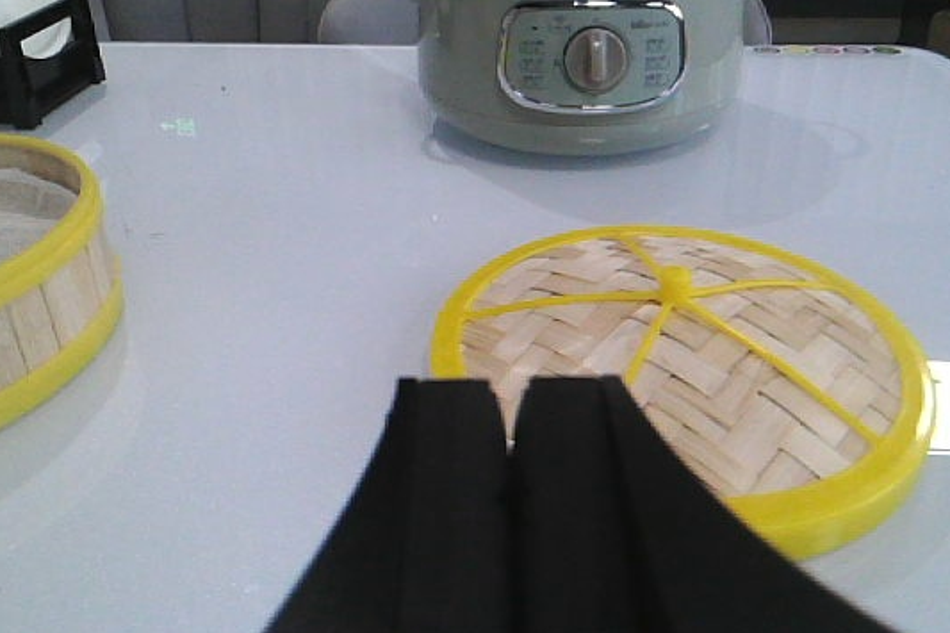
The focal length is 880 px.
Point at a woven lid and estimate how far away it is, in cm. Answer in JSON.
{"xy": [785, 386], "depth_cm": 35.2}
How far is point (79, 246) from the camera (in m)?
0.41
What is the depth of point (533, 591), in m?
0.08
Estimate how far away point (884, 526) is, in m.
0.33
